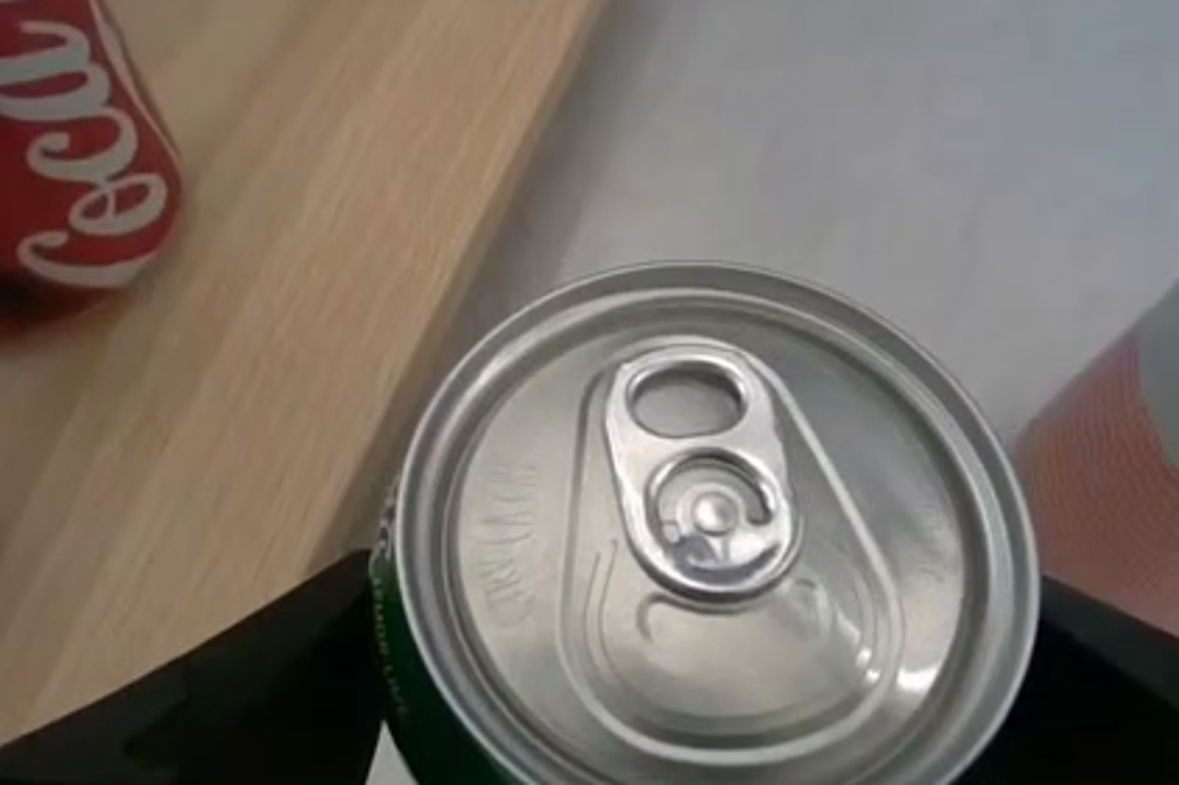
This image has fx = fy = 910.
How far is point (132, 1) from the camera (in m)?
0.21
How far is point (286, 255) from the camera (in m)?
0.18
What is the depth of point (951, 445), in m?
0.08
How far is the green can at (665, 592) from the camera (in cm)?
7.5
